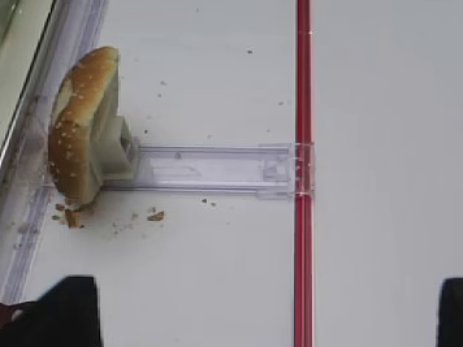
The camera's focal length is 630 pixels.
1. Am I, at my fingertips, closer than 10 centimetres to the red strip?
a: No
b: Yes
a
